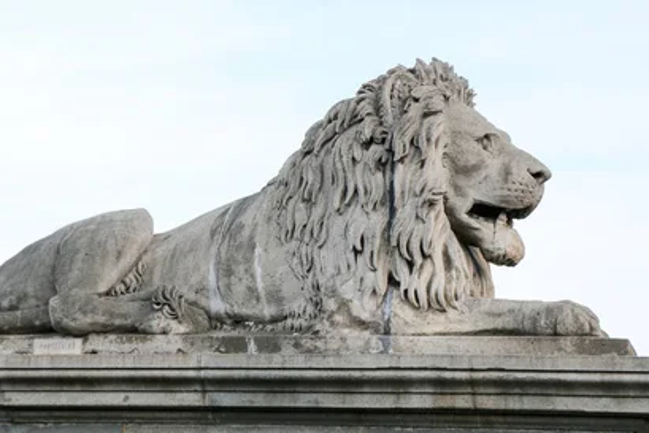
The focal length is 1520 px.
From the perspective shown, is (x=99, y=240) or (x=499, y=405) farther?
(x=99, y=240)

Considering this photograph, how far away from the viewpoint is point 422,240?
34.0 ft

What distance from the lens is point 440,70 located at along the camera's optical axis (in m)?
11.1

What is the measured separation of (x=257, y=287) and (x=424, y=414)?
1.67m

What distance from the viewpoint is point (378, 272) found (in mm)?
10352

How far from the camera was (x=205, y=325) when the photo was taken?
10780 mm

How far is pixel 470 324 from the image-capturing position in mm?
10158

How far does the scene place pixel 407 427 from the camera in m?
9.85

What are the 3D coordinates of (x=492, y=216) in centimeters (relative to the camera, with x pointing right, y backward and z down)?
(121, -1092, 0)

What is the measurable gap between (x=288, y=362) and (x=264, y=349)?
1.60ft

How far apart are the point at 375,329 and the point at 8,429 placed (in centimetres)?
271

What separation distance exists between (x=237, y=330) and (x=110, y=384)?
98 cm

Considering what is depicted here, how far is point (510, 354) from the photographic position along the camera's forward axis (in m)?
9.74

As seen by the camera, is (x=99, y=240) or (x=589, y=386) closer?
(x=589, y=386)

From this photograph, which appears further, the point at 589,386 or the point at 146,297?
the point at 146,297

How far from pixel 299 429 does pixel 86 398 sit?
58.7 inches

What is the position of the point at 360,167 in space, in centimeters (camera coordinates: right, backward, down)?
(26, -1071, -35)

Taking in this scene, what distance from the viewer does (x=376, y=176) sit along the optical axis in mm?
10665

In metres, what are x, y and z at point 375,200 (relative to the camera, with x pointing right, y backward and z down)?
(0.35, -10.60, -0.11)

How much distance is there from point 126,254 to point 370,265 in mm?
2074

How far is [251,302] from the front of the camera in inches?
423
